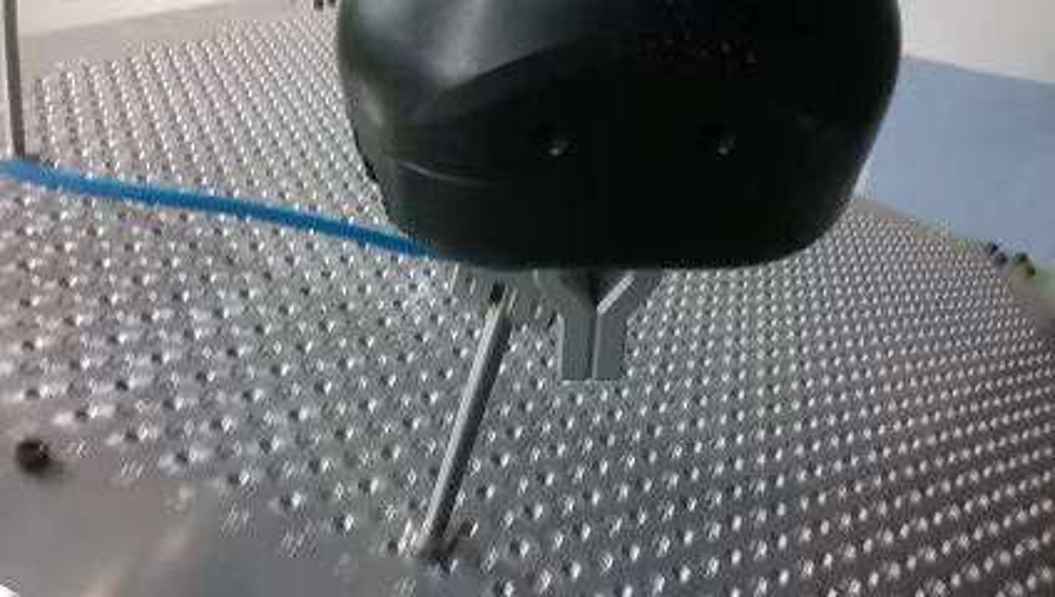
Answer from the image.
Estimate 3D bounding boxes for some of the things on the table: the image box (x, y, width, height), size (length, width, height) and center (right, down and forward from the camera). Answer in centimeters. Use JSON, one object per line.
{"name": "metal rod", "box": [416, 286, 99, 274], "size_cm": [0.9, 0.8, 10.4], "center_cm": [-2.1, 4.5, 23.7]}

